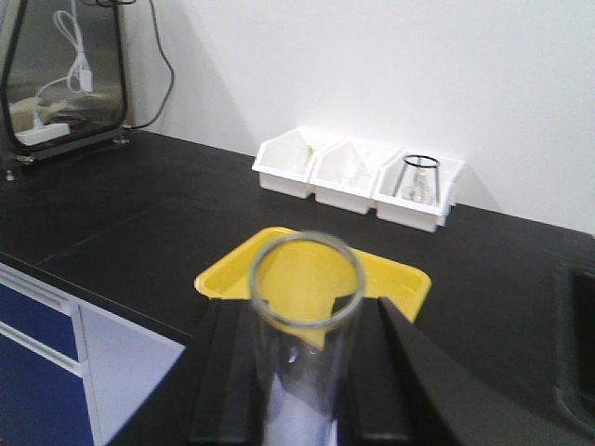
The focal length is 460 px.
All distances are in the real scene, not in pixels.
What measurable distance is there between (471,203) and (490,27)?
0.416 m

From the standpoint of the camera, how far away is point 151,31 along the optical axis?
4.692ft

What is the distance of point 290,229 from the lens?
986 mm

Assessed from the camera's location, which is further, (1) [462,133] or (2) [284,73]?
(2) [284,73]

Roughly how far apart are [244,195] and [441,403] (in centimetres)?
107.6

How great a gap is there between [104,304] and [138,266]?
0.096 m

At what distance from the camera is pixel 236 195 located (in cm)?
113.5

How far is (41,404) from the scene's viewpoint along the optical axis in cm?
104.1

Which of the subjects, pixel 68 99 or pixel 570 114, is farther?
pixel 68 99

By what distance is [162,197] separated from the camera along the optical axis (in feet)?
3.595

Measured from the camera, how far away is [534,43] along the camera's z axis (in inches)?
39.11

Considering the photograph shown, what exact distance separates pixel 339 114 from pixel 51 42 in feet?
2.534

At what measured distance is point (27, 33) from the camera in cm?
115.3

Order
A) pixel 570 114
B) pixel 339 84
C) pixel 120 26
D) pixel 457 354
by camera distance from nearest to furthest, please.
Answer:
pixel 457 354
pixel 570 114
pixel 339 84
pixel 120 26

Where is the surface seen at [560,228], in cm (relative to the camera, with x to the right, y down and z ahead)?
(61.4, 4.7, 107.9)

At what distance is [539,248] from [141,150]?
109.9cm

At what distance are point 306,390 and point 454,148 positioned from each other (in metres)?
1.137

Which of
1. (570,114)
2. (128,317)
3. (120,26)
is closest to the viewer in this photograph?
(128,317)

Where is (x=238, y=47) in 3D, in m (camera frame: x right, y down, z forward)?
(-0.164, -0.458, 1.319)

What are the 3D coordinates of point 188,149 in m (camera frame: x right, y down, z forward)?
(-0.338, -0.185, 1.446)

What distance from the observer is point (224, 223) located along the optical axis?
3.263 feet

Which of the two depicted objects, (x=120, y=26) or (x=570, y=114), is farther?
(x=120, y=26)

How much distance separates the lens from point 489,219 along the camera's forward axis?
1.099m
